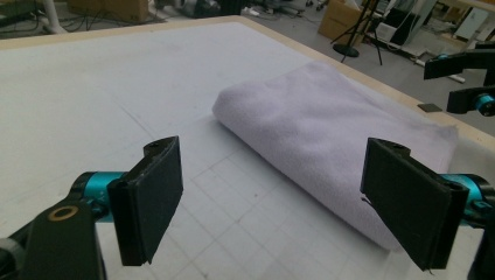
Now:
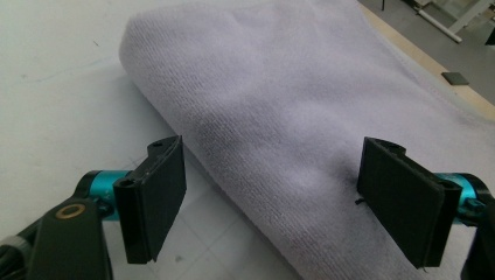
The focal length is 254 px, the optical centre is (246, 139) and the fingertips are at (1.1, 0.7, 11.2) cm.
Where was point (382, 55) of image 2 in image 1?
[354, 95]
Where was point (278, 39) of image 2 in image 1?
[290, 92]
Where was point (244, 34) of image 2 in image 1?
[272, 92]
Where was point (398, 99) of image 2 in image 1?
[368, 118]
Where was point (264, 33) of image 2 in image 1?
[282, 90]
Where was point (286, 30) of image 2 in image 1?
[293, 88]
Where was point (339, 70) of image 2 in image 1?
[325, 104]
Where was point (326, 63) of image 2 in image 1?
[317, 101]
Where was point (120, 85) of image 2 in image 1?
[212, 125]
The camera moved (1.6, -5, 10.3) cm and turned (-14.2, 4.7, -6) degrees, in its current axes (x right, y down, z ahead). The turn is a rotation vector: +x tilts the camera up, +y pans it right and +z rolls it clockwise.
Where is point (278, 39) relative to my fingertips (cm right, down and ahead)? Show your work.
Match in image 1: (290, 92)
Lens distortion: small, but there's too little parallax to triangulate reliably
Depth: about 13.2 cm
Right of the camera = (x - centre x) * depth / focal length = (278 - 246) * 13.2 / 254 = 1.7 cm
Down from the camera = (y - centre y) * depth / focal length = (39 - 139) * 13.2 / 254 = -5.2 cm
From the fingertips = (right, down, depth) - fingertips = (1.7, -5.2, 13.2) - (1.1, 0.7, 11.2) = (0.6, -5.9, 2.0) cm
Is that point where the fingertips would close? no
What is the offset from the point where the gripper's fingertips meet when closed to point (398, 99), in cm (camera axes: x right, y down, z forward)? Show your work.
Match in image 1: (368, 118)
Lens distortion: small
Without the rotation = (368, 118) rotated by (14.2, -4.7, 6) degrees = (353, 66)
Disparity in x = 353 - 398 = -45 px
Pixels from centre = 353 - 246 = 107 px
Depth = (focal length * move right - pixels from centre * move ahead) / disparity = (254 * 1.6 - 107 * 10.3) / (-45) = (406.4 - 1102.1) / (-45) = -695.7 / (-45) = 15.5 cm
Right of the camera = (x - centre x) * depth / focal length = (398 - 246) * 15.5 / 254 = 9.3 cm
Down from the camera = (y - centre y) * depth / focal length = (99 - 139) * 15.5 / 254 = -2.4 cm
From the fingertips = (right, down, depth) - fingertips = (9.3, -2.4, 15.5) - (1.1, 0.7, 11.2) = (8.2, -3.1, 4.3) cm
Is that point where the fingertips would close? no
